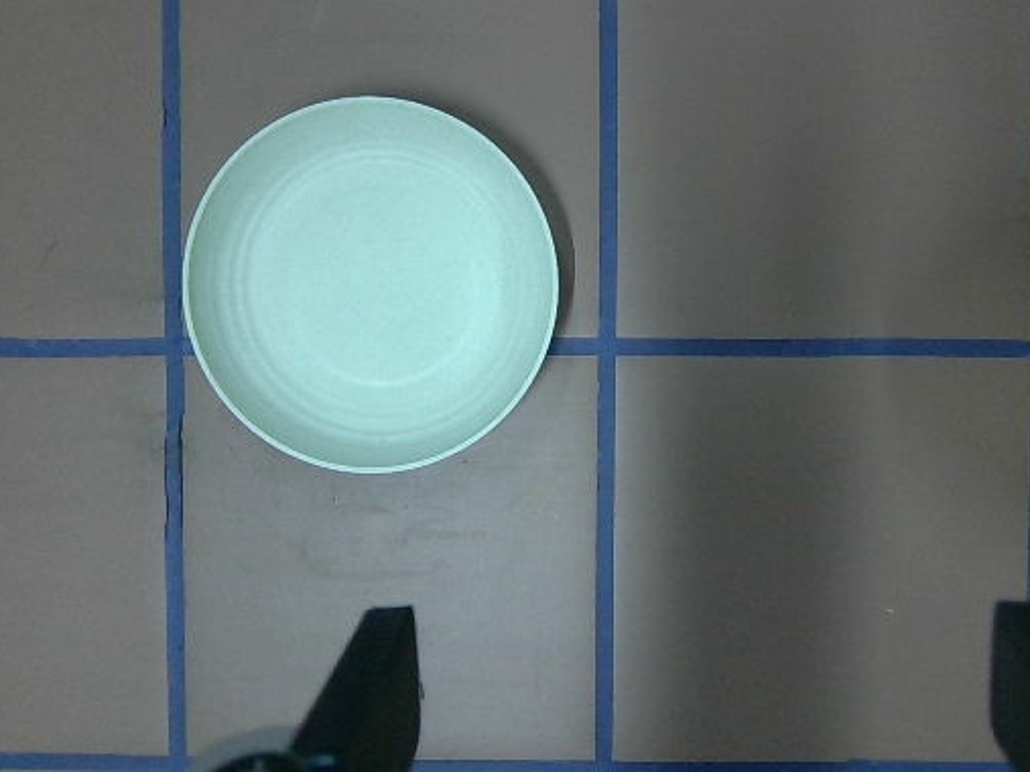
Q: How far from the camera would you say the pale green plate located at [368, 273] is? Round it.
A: Approximately 52 cm
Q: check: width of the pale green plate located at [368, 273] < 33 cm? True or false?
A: True
